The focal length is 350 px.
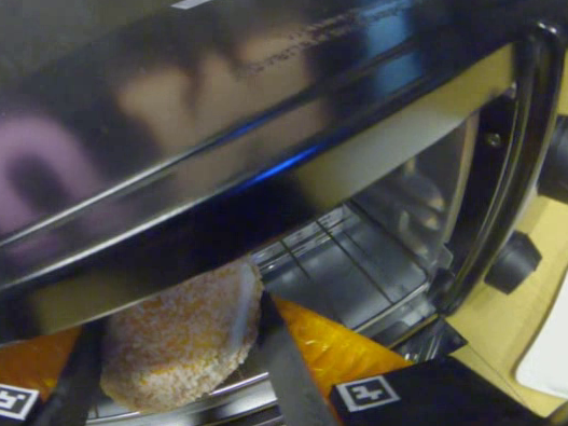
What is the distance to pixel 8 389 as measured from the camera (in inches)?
2.23

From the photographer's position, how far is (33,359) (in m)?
0.077

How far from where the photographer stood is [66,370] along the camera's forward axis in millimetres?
79

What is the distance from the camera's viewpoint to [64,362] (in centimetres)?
8.2

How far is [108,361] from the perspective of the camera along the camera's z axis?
4.17 inches

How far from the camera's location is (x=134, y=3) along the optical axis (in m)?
0.377

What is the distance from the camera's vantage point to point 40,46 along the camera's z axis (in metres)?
0.354

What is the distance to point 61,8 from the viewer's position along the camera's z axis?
12.99 inches

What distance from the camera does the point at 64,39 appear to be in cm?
36.4
